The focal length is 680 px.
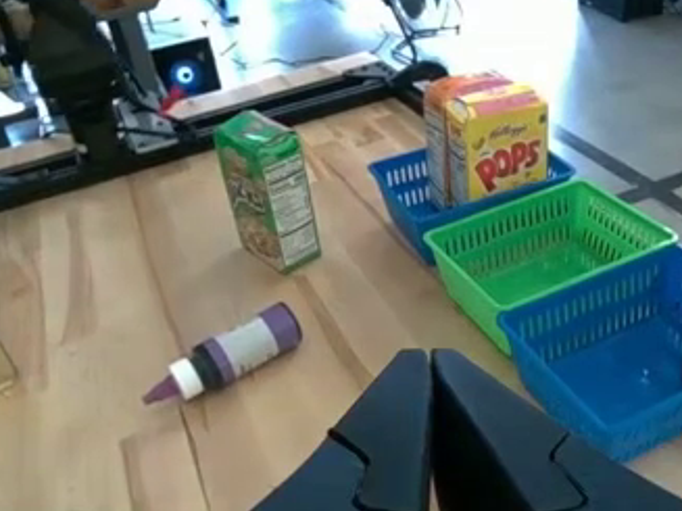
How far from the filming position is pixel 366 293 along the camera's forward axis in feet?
1.847

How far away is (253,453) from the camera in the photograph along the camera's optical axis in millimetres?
442

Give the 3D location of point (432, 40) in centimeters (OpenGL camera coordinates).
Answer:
(46.9, 109.1, -345.9)

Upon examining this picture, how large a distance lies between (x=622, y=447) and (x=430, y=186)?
320 mm

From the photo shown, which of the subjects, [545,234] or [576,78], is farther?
[576,78]

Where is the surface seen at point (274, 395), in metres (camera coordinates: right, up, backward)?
(-0.047, -0.099, -0.482)

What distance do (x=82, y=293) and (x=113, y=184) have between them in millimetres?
207

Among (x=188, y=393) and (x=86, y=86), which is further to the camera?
(x=86, y=86)

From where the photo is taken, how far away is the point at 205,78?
2.570m

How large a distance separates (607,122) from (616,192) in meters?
0.510

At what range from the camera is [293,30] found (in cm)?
364.9

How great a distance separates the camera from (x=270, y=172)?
1.778ft

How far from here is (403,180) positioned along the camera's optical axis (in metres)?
0.631

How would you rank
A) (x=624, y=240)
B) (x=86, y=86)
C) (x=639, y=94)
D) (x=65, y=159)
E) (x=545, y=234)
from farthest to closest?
(x=639, y=94) > (x=65, y=159) > (x=86, y=86) > (x=545, y=234) > (x=624, y=240)

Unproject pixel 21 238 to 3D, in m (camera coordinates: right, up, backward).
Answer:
(-0.330, 0.017, -0.720)

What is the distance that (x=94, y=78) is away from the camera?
2.396ft

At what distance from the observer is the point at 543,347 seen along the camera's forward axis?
456 mm

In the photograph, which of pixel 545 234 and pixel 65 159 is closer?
pixel 545 234

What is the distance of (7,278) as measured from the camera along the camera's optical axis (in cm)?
65.8

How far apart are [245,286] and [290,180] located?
0.104 m

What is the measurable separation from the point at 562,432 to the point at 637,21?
12.207 ft

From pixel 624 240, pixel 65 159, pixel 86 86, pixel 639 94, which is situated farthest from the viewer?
pixel 639 94

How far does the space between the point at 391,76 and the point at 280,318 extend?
1.586 ft
